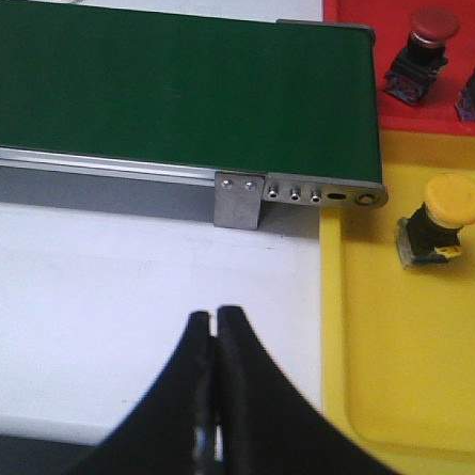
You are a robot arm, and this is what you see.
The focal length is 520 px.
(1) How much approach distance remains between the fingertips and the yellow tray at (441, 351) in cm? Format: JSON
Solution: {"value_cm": 19.5}
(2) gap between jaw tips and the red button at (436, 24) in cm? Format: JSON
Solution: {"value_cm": 37.9}
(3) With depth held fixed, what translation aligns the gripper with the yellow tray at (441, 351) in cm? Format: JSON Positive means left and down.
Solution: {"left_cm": -14.6, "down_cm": 14.0}
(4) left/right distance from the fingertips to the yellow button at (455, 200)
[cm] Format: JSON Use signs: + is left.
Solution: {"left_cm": -14.4}
